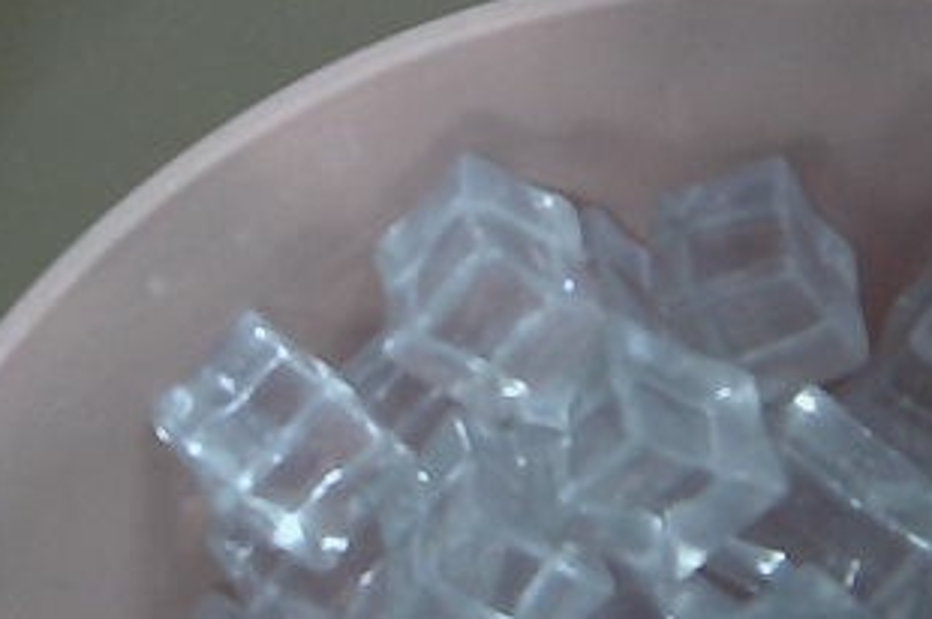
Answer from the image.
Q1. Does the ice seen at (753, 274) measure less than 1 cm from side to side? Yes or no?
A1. No.

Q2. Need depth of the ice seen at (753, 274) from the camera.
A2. It's about 17.3 cm away.

